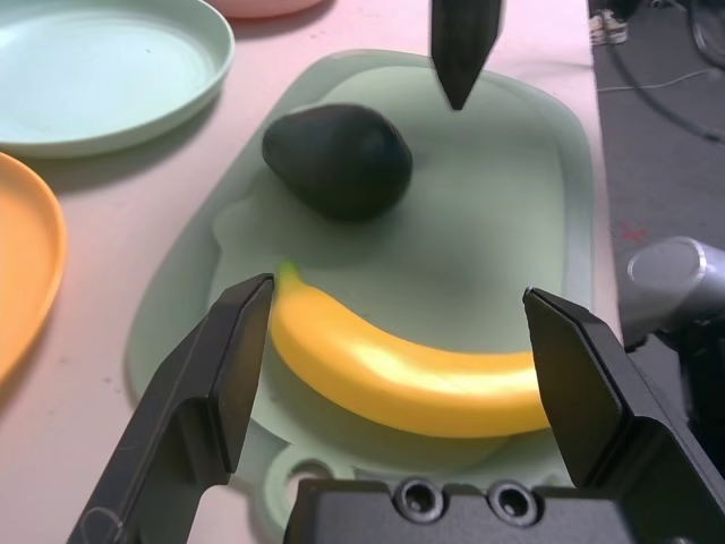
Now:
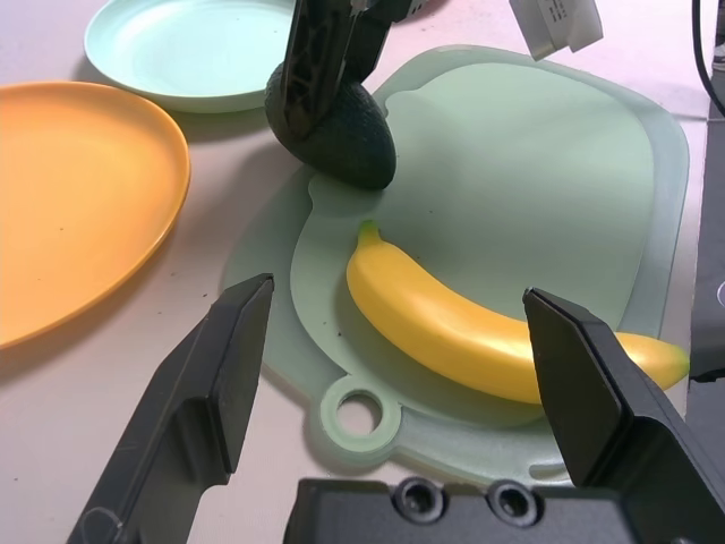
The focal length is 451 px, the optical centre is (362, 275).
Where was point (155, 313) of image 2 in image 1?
[46, 413]
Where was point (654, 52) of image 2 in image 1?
[540, 44]
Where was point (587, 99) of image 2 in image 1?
[487, 96]
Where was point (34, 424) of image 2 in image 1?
out of view
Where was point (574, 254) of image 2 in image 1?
[502, 263]
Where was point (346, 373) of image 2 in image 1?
[287, 444]
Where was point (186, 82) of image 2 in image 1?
[46, 120]
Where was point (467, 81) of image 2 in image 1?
[367, 88]
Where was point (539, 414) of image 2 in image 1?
[497, 445]
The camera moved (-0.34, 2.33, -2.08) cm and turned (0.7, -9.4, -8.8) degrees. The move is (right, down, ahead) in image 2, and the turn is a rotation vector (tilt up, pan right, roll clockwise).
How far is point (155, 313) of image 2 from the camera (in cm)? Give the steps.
In image 1: (46, 413)
Lens distortion: small
With the camera's turn undone = (46, 413) rotated by (-0.7, 9.4, 8.8) degrees = (129, 366)
Parallax in y = 366 − 313 = 53 px
Pixels from centre = 366 − 275 = 91 px
Depth = (focal length × move down − pixels from centre × move ahead) ÷ parallax = (451 × 2.33 − 91 × (-2.08)) ÷ 53 = (1050.83 − (-189.28)) ÷ 53 = 1240.11 ÷ 53 = 23.4 cm
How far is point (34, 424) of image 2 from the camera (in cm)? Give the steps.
In image 1: out of view, so can't triangulate
Depth ≈ 20.0 cm
